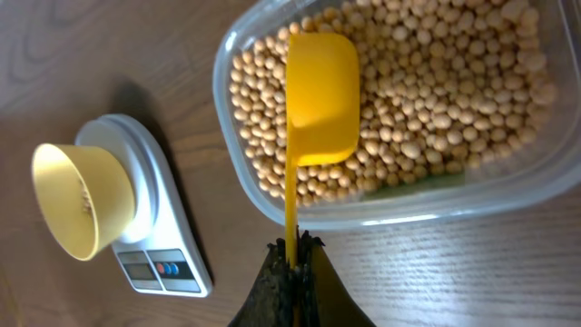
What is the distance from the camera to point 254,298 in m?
0.063

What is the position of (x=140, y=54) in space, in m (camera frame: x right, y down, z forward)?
(-0.154, -0.113, 0.307)

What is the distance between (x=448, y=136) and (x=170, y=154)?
10.56 inches

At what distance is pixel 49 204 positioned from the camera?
31.9cm

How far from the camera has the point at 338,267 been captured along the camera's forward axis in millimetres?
236

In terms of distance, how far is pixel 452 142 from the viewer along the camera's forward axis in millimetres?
136

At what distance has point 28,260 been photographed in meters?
0.662

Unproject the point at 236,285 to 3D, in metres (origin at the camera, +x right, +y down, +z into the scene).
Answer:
(-0.053, 0.129, 0.305)

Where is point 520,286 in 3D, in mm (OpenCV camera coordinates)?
(138, 74, 172)

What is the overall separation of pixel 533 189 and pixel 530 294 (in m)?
0.111

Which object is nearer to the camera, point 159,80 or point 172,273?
point 159,80

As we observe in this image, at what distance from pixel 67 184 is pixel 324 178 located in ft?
1.035

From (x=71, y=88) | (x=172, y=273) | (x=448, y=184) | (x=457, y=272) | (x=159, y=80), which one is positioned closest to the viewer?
(x=448, y=184)

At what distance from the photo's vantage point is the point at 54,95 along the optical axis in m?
0.427

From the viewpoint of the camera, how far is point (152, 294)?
1.318 feet

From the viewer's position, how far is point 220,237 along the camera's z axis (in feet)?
0.993

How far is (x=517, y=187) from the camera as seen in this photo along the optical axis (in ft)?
0.349

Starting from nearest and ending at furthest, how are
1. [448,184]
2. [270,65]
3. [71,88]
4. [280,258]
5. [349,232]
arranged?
[280,258] < [448,184] < [270,65] < [349,232] < [71,88]

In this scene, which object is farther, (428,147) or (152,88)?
(152,88)

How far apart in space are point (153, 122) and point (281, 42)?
0.717 feet

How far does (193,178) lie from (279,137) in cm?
17.0

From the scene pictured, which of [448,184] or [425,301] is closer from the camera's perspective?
[448,184]

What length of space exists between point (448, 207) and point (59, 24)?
48.6 cm
